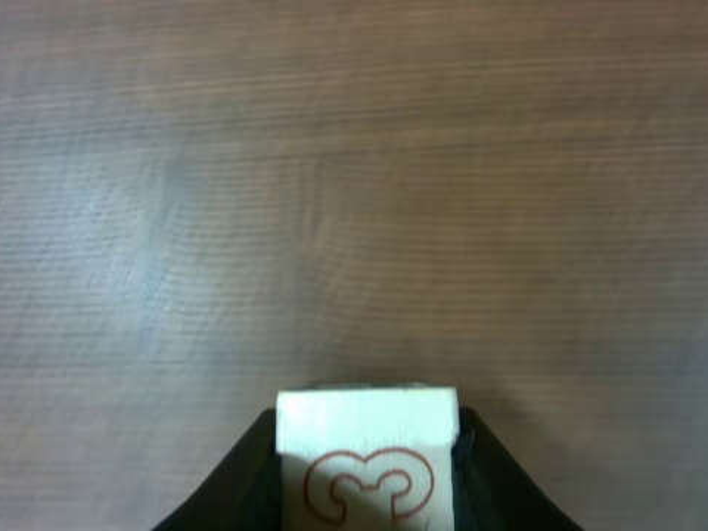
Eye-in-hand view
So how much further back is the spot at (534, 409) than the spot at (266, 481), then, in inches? 1.3 inches
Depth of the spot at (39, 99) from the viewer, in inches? 4.7 inches
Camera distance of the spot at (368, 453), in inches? 2.8 inches
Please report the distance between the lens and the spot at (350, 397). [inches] 2.9 inches
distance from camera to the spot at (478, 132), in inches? 4.3 inches
